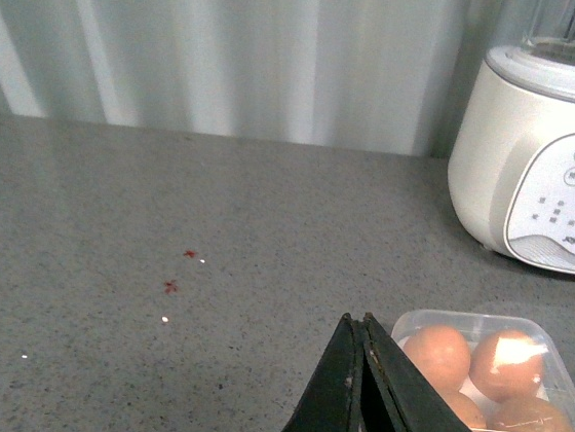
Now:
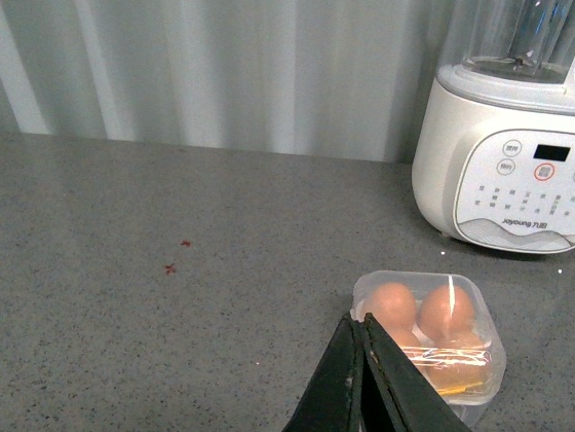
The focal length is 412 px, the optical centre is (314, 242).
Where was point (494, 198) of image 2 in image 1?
[556, 212]
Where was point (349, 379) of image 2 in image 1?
on the gripper
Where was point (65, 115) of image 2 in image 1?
[59, 97]
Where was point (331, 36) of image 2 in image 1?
[358, 11]
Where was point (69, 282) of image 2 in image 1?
[52, 302]
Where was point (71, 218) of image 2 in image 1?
[60, 219]
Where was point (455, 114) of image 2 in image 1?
[513, 109]
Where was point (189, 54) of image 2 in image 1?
[196, 29]
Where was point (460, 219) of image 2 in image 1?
[511, 235]
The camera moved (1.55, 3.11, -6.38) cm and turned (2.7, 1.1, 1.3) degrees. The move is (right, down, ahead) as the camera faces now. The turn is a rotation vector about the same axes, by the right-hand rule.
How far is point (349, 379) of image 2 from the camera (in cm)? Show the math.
In image 1: it moves with the camera, so can't triangulate
Estimated depth ≈ 7.5 cm
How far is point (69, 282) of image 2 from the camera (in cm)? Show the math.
In image 1: (52, 302)
Lens distortion: small
Without the rotation = (52, 302) rotated by (-2.7, -1.1, -1.3) degrees = (40, 329)
Parallax in y = 329 - 282 = 47 px
Pixels from centre = 329 - 242 = 87 px
Depth = (focal length · move down - pixels from centre · move ahead) / parallax = (412 · 3.11 - 87 · (-6.38)) / 47 = (1281.32 - (-555.06)) / 47 = 1836.38 / 47 = 39.1 cm
